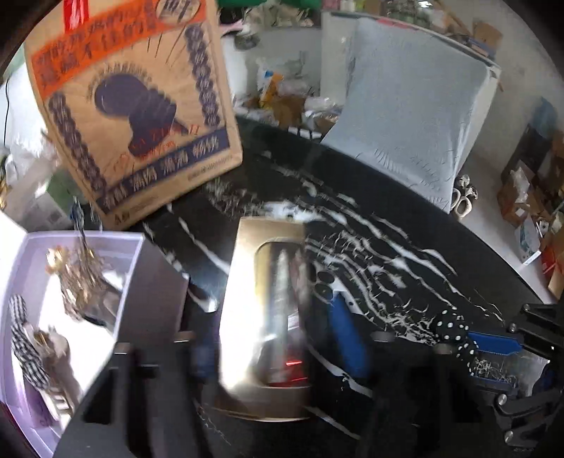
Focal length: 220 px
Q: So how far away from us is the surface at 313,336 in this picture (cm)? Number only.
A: 12.5
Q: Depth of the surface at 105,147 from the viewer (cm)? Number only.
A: 11.6
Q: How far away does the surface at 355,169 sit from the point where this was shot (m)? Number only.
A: 0.209
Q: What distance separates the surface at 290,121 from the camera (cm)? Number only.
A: 150.5
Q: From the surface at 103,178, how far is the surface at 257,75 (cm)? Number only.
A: 202.0
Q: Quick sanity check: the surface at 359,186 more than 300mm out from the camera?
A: no
